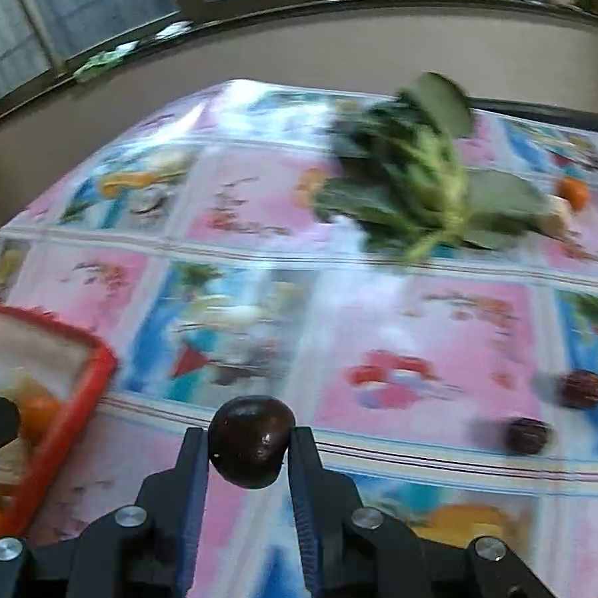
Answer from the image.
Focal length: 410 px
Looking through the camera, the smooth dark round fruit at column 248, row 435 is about 107mm away.
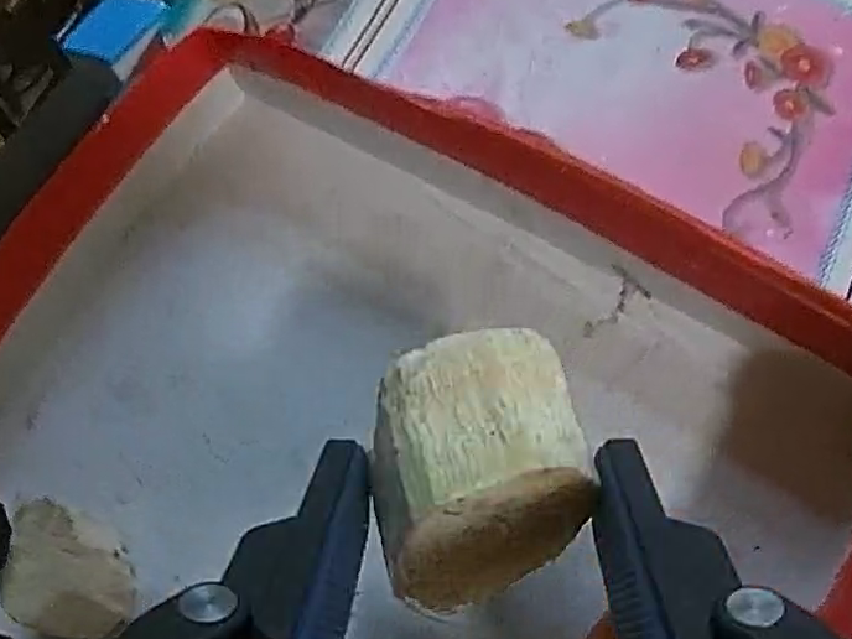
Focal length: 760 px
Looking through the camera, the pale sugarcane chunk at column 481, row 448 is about 103mm away.
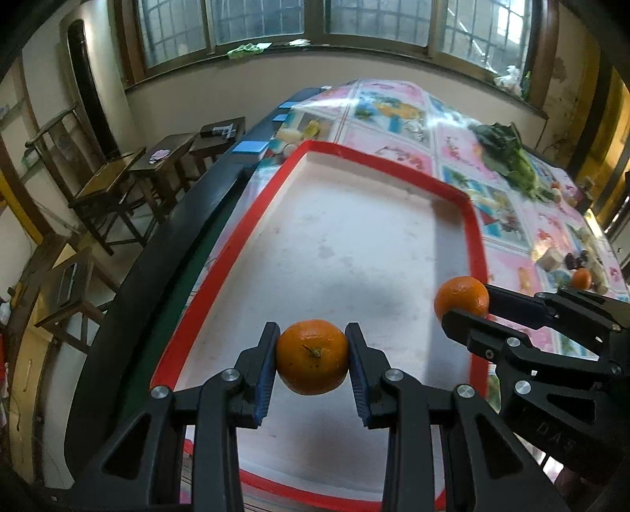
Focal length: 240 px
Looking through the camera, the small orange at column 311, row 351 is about 86mm away.
